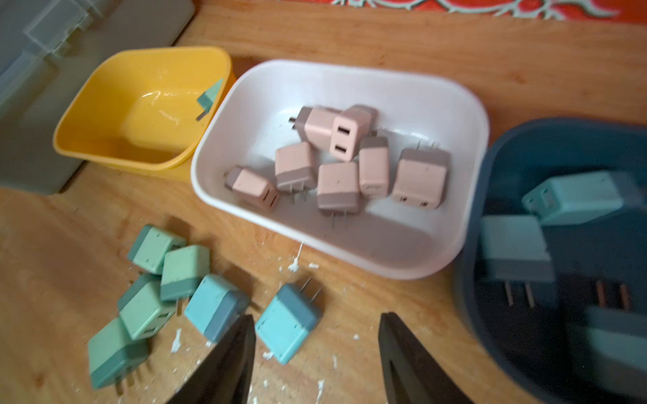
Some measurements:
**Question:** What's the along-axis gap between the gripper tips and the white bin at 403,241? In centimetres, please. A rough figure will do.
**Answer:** In the gripper's forward direction, the gap from the tips to the white bin at 403,241 measures 11cm.

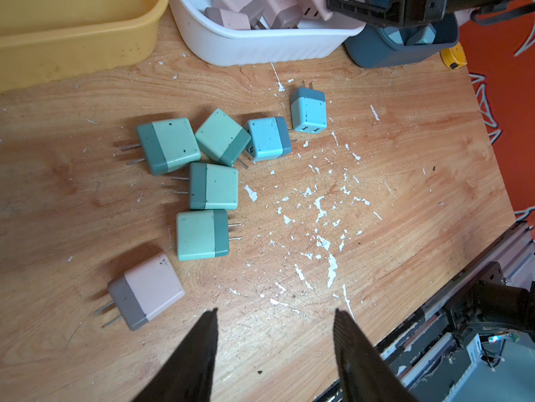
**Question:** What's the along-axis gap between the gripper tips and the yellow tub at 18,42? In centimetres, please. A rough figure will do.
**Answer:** In the gripper's forward direction, the gap from the tips to the yellow tub at 18,42 measures 10cm.

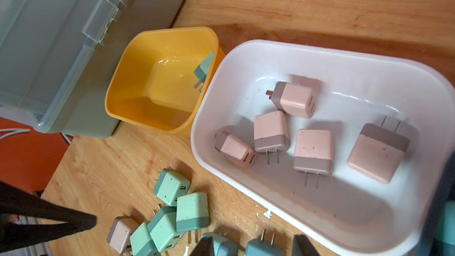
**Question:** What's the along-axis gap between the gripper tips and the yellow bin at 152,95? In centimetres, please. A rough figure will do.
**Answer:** In the gripper's forward direction, the gap from the tips to the yellow bin at 152,95 measures 34cm.

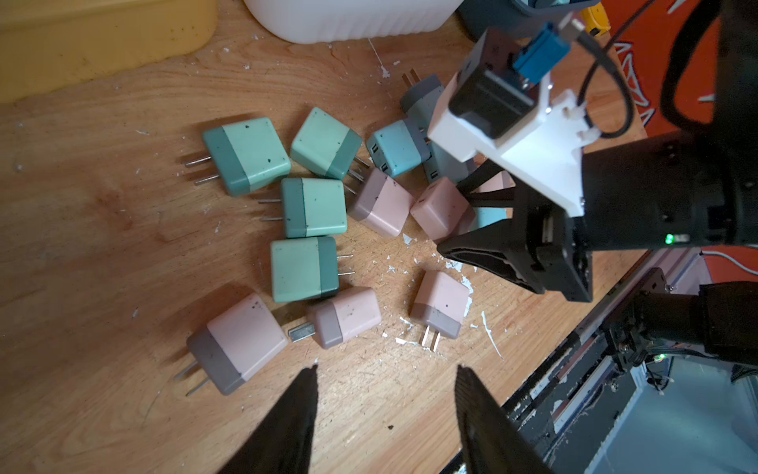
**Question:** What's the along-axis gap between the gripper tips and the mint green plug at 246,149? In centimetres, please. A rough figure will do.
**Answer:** In the gripper's forward direction, the gap from the tips to the mint green plug at 246,149 measures 12cm.

